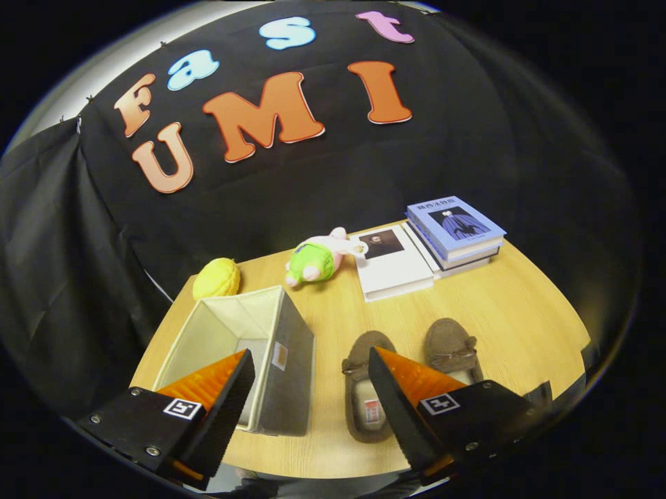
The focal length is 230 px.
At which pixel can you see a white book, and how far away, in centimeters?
(393, 267), 50.3 centimeters

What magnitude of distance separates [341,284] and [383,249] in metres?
0.150

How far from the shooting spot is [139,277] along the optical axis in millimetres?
802

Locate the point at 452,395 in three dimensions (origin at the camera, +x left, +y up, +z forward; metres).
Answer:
(-0.053, -0.069, 0.067)

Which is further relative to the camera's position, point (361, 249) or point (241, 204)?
point (241, 204)

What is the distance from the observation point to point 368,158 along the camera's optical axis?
70.0 centimetres

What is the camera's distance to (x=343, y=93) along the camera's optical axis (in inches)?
22.66

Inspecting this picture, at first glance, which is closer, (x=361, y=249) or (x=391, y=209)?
(x=361, y=249)

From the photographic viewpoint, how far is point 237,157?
678 mm

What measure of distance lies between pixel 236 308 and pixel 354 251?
0.917 ft

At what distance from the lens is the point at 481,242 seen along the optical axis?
1.338 feet

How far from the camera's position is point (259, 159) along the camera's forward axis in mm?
688

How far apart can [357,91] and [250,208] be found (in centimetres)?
61.3

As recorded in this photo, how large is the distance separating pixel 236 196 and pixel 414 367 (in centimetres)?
81.2

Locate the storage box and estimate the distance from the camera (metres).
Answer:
(289, 360), 0.273 metres

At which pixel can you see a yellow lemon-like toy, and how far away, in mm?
(216, 278), 585 mm

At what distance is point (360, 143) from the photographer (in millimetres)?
672

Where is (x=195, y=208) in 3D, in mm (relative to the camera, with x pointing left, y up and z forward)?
(531, 193, 763)

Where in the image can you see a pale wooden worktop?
(504,312)

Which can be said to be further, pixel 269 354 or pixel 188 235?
pixel 188 235

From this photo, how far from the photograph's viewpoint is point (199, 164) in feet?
2.218
